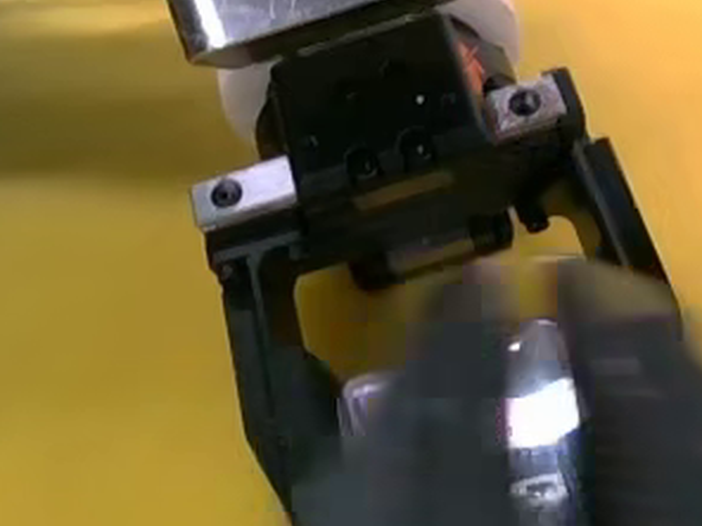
Q1. What depth does the camera see the surface at column 276, row 20 at? Answer in a sentence.
A1. It's about 0.131m away.

Q2. Find the distance between the surface at column 605, row 238 and the camera. Answer in a sentence.
A2. I'd estimate 0.170m.

Q3. In this picture, how far from the camera is the surface at column 27, row 271? Tell me briefly.
A3. Estimated at 0.233m.

Q4. Can you tell how far the surface at column 188, row 368 is from the camera? Tell me briefly.
A4. Depth: 0.205m.

